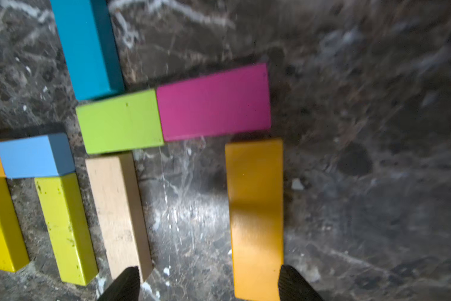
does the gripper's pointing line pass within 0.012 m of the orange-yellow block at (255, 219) No.
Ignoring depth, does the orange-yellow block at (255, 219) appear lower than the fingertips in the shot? No.
